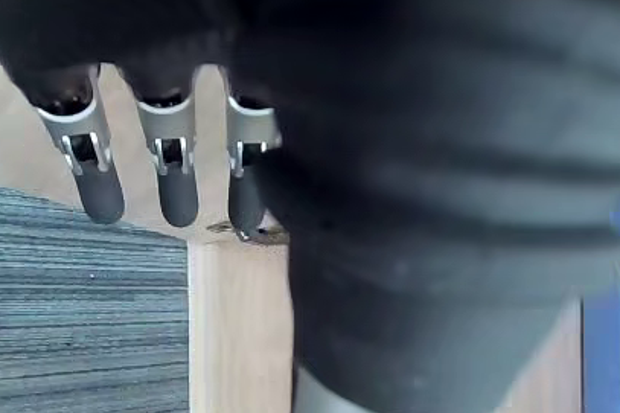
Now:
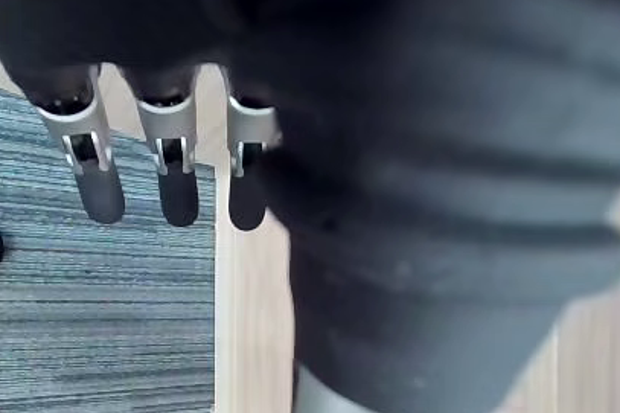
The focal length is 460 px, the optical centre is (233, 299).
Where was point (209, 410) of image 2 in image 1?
out of view
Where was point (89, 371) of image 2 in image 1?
out of view
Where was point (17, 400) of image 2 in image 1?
out of view
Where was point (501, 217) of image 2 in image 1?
on the gripper
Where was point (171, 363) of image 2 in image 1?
out of view
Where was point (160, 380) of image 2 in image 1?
out of view
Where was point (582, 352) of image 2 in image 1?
out of view
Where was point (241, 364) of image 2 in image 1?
out of view
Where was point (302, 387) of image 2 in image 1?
on the gripper
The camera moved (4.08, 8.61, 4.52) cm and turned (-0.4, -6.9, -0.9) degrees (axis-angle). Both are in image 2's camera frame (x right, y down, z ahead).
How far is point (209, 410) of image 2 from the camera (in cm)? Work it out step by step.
Same point in image 1: out of view, so can't triangulate
Depth by eye ~ 65.0 cm
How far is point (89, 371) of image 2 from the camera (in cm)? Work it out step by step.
Same point in image 1: out of view, so can't triangulate
Depth by eye ~ 57.8 cm
